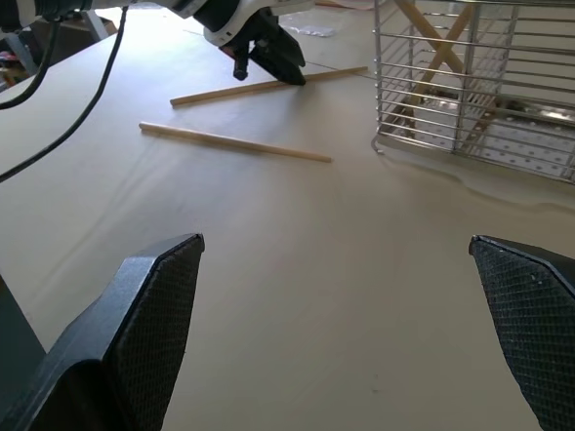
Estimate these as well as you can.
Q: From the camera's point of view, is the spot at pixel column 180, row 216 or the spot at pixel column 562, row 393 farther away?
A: The farther one is the spot at pixel column 180, row 216.
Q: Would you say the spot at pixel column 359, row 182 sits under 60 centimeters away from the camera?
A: yes
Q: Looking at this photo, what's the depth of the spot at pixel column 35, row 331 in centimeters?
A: Looks like 27.3 centimeters.
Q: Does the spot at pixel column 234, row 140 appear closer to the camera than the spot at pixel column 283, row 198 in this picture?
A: no
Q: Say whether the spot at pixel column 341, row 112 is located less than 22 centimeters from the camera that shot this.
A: no
